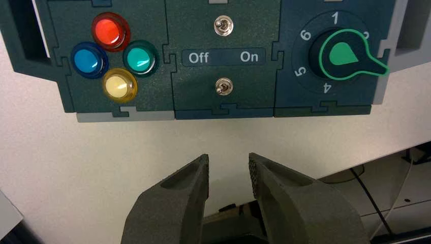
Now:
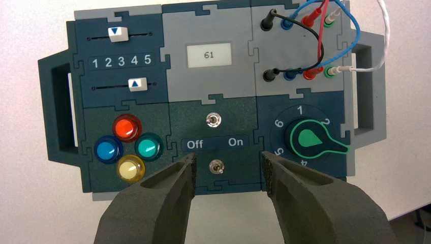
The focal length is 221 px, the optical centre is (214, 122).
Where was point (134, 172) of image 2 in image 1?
[125, 90]
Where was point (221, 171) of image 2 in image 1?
[229, 92]
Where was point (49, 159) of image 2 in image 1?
[15, 70]
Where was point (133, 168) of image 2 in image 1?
[123, 85]
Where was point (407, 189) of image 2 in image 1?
[419, 124]
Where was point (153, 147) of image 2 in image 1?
[147, 59]
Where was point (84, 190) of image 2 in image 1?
[66, 110]
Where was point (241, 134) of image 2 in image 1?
[256, 47]
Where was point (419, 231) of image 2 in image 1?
[404, 163]
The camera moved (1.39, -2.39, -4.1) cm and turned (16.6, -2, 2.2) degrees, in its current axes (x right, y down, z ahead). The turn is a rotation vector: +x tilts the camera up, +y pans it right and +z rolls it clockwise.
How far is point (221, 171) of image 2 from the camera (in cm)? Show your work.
Same point in image 1: (229, 92)
Lens distortion: small
Corrected for the turn = (229, 92) rotated by (-16.6, 2, -2.2) degrees = (237, 156)
Disparity in x = 237 - 221 = 16 px
Pixels from centre = 237 - 214 = 23 px
Depth = (focal length * move right - pixels from centre * move ahead) / disparity = (221 * 1.39 - 23 * (-4.1)) / 16 = (307.19 - (-94.3)) / 16 = 401.49 / 16 = 25.1 cm
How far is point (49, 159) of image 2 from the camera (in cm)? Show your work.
Same point in image 1: (15, 70)
Lens distortion: small
Corrected for the turn = (15, 70) rotated by (-16.6, 2, -2.2) degrees = (32, 143)
Disparity in x = 32 - 49 = -17 px
Pixels from centre = 32 - 214 = -182 px
Depth = (focal length * move right - pixels from centre * move ahead) / disparity = (221 * 1.39 - (-182) * (-4.1)) / (-17) = (307.19 - 746.2) / (-17) = -439.01 / (-17) = 25.8 cm
